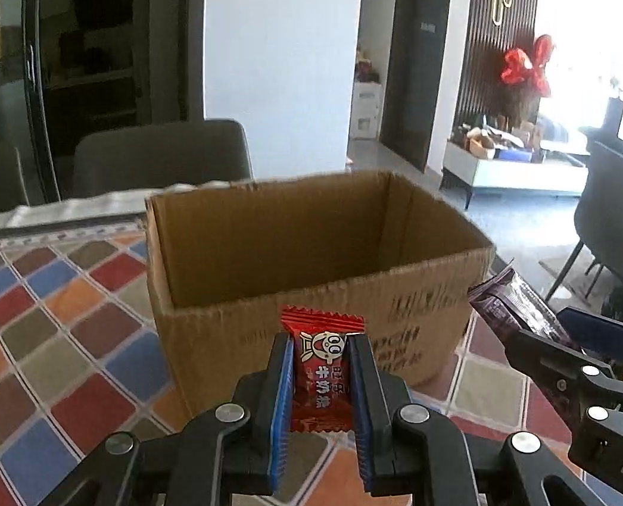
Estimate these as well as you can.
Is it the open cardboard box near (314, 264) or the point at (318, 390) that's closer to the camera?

the point at (318, 390)

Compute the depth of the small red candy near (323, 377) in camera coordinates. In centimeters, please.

about 10.8 centimeters

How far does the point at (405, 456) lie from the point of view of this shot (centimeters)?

about 6.7 centimeters

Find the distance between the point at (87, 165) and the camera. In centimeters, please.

about 61.6 centimeters

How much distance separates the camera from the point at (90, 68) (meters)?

about 2.605 meters

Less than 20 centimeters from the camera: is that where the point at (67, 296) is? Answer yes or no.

no

